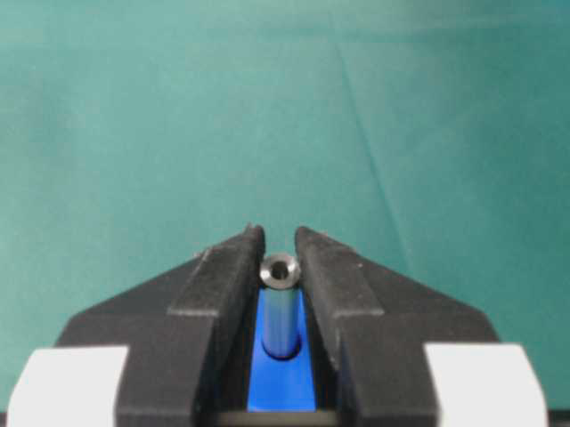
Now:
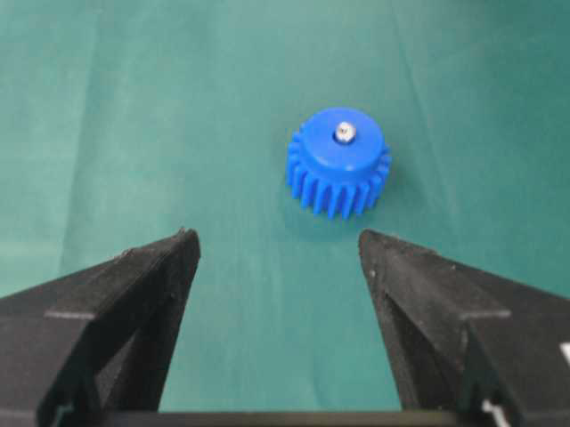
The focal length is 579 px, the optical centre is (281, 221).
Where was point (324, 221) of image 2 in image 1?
out of view
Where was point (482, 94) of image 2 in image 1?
[485, 196]
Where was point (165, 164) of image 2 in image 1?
out of view
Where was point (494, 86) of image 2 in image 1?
[501, 181]
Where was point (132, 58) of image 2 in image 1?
out of view
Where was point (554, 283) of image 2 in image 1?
out of view
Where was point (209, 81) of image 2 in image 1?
[65, 210]
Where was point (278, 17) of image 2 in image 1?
[176, 89]
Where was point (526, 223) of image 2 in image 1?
out of view
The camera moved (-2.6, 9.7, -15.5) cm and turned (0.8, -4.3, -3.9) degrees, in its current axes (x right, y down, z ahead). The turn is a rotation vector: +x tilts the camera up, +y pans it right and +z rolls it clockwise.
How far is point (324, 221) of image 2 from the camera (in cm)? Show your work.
Same point in image 1: out of view, so can't triangulate
Depth ≈ 37.4 cm
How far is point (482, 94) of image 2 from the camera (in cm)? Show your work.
Same point in image 1: (485, 196)
Lens distortion: small
With the camera's turn undone = (485, 196) rotated by (-0.8, 4.3, 3.9) degrees = (536, 219)
Shift in y = 219 − 94 = 125 px
Pixels from centre = 219 − 221 = -2 px
Depth = (focal length × move down − pixels from centre × move ahead) ÷ shift = (579 × 9.7 − (-2) × (-15.5)) ÷ 125 = (5616.3 − 31) ÷ 125 = 5585.3 ÷ 125 = 44.7 cm
